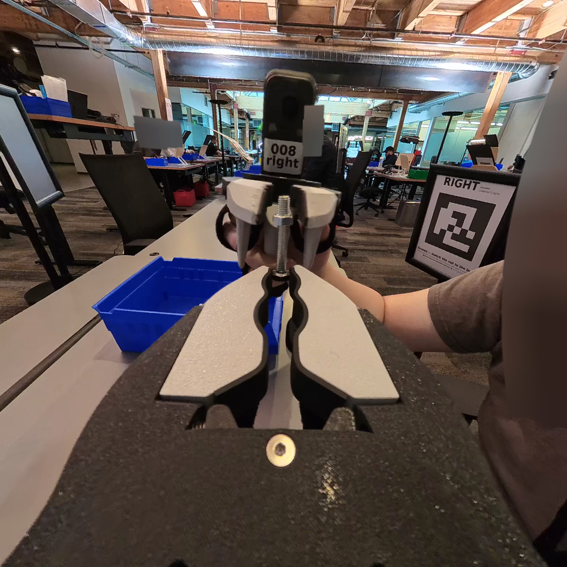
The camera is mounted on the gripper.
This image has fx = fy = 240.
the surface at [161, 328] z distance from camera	38.9 cm.
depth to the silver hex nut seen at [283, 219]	11.5 cm.
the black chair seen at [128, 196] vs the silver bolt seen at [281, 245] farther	The black chair.
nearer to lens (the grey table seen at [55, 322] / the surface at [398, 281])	The grey table seen at [55, 322].
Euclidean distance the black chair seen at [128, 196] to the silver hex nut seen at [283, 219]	149.4 cm.
